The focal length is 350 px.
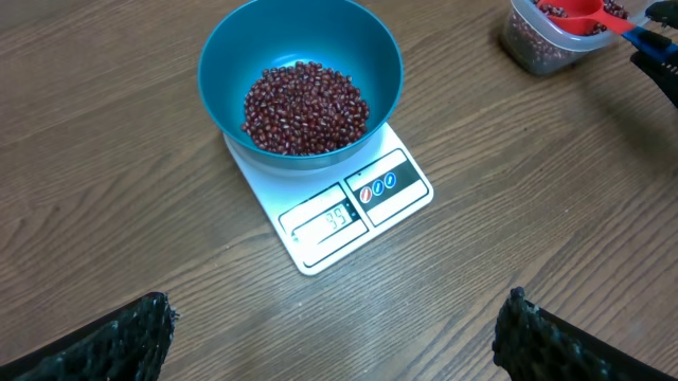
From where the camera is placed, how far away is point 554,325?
0.075 metres

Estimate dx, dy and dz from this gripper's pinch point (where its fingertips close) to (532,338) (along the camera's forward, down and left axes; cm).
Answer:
(-1.2, 0.2, -4.8)

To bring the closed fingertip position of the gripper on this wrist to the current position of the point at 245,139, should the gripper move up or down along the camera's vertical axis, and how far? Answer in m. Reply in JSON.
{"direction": "up", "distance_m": 0.082}

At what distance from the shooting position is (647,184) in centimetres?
37.1

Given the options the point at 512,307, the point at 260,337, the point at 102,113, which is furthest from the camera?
the point at 102,113

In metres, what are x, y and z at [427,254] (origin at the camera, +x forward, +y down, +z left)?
(0.334, 0.062, -0.084)

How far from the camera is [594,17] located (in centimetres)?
35.7

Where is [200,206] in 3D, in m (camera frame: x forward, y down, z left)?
(0.343, 0.016, 0.139)

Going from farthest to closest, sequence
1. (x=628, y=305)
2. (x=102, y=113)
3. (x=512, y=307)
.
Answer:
(x=102, y=113) > (x=628, y=305) > (x=512, y=307)

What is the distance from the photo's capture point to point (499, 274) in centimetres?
33.0

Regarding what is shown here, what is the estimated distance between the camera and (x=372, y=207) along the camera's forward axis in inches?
13.04

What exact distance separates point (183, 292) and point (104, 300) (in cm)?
7.1

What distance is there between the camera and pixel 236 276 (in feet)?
1.050

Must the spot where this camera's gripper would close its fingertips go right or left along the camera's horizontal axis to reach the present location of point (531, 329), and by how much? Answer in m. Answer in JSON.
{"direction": "right", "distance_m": 0.048}

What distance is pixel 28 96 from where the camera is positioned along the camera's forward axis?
1.248 feet

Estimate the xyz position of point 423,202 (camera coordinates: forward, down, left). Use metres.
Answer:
(0.338, 0.011, -0.081)

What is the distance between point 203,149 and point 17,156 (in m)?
0.192

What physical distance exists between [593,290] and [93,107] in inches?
21.84

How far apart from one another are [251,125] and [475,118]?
24.8 cm

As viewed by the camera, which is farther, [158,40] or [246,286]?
[158,40]

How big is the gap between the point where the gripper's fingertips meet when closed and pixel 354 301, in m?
0.232

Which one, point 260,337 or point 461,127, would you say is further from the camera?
point 461,127

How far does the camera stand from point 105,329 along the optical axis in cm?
7.1

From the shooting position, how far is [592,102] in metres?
0.406

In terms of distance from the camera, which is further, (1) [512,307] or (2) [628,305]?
(2) [628,305]

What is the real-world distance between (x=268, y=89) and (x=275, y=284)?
0.187m

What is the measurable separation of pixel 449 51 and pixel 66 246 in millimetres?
467
